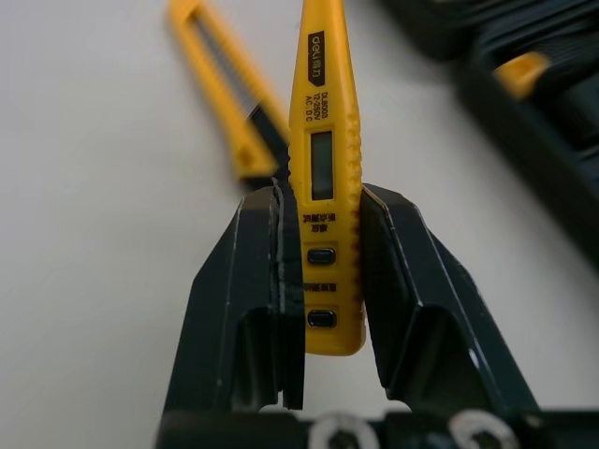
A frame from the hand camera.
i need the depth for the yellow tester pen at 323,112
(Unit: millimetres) Around 85 mm.
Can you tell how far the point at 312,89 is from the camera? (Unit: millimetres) Approximately 86 mm.
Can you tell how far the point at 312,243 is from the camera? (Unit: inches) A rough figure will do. Estimated at 3 in.
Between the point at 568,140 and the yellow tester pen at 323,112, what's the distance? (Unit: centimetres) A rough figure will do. Somewhere around 13 cm.
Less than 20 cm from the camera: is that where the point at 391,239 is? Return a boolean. true
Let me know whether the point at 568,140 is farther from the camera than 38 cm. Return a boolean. false
